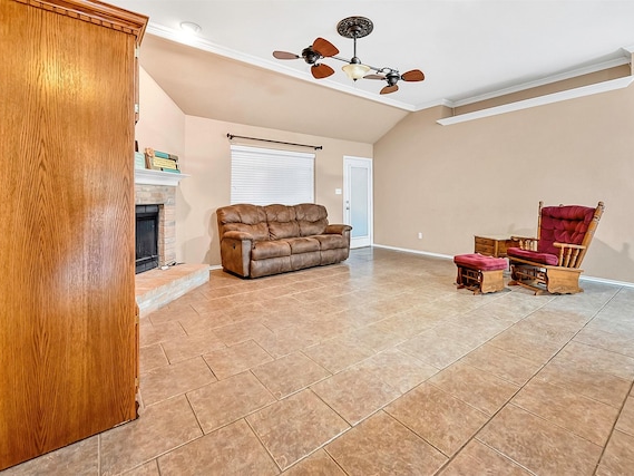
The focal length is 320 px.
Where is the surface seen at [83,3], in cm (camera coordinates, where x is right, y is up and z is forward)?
(-96, 96, 135)

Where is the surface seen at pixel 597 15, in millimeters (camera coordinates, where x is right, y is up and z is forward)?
(2787, 2210, 3139)

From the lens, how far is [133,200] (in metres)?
1.52

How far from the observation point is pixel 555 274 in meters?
3.55

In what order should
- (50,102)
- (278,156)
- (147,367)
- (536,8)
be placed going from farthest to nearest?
(278,156) > (536,8) > (147,367) > (50,102)

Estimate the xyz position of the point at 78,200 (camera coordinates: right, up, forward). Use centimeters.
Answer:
(-100, 16, 138)

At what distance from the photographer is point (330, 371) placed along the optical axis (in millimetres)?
1976

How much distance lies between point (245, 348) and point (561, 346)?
227 centimetres

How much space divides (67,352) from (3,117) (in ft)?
3.10

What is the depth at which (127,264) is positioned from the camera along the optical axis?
150cm

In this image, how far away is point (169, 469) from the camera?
4.12ft

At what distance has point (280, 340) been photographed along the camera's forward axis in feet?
8.01

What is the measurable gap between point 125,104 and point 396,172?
6.03 metres

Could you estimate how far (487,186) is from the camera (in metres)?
5.34

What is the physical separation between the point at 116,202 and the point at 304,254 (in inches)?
139

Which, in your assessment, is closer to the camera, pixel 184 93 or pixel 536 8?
pixel 536 8

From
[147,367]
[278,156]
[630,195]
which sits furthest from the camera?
[278,156]

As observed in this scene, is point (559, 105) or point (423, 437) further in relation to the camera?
point (559, 105)

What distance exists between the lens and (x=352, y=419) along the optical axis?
1534mm

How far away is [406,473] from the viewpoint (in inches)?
48.1

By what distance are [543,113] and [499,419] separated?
4777 mm

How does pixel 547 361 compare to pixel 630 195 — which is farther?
pixel 630 195

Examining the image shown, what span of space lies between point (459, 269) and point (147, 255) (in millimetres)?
3831
